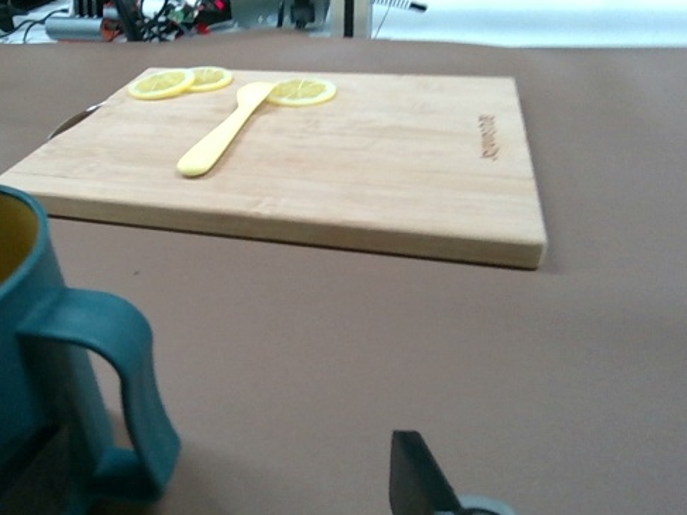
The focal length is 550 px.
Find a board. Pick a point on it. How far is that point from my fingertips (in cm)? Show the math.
Where the fingertips would meet: at (231, 459), depth ≈ 16.4 cm
Board: at (374, 147), depth ≈ 35.8 cm
Forward = object depth - fingertip depth = 35.8 - 16.4 = 19.4 cm
Right of the fingertips ≈ 8.2 cm
Down from the fingertips ≈ -13.1 cm
Straight-line distance = sqrt(forward^2 + right^2 + down^2) = sqrt(19.4^2 + 8.2^2 + (-13.1)^2) = 24.8 cm
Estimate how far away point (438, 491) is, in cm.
11.7
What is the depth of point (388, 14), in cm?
75.5
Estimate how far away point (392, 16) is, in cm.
75.3
